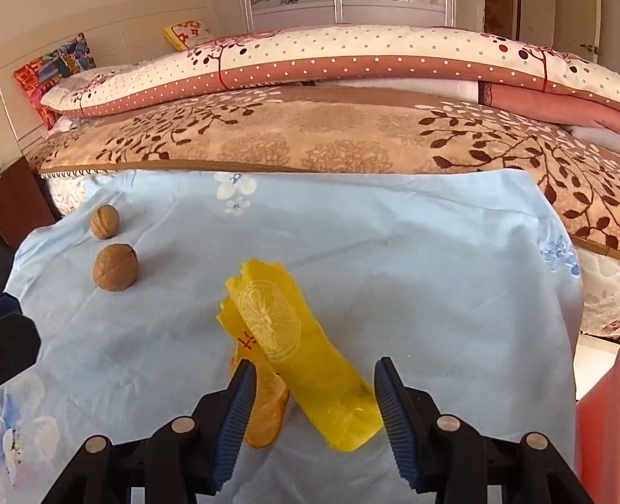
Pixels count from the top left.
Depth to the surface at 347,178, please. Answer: About 262 mm
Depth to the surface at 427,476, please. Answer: About 55 mm
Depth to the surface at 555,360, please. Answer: About 121 mm
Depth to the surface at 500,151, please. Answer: About 304 mm
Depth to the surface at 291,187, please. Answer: About 259 mm
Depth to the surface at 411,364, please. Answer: About 146 mm
